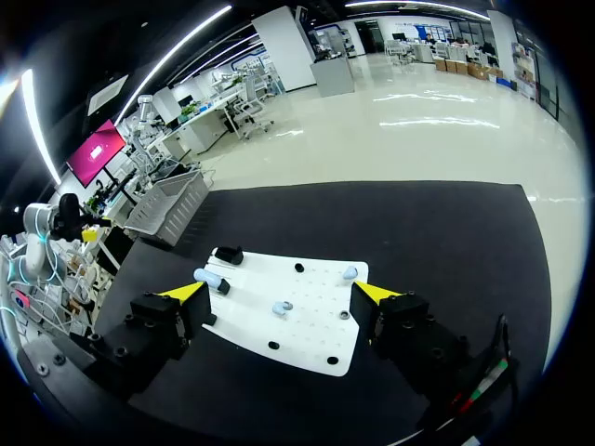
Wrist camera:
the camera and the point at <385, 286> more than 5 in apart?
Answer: yes
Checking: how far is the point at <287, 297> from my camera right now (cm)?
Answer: approx. 26.6 cm
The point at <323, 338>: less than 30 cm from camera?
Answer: yes
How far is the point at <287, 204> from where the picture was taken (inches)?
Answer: approx. 16.0 in
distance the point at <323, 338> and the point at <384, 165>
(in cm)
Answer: approx. 161.3 cm
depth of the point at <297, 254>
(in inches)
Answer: approx. 12.5 in
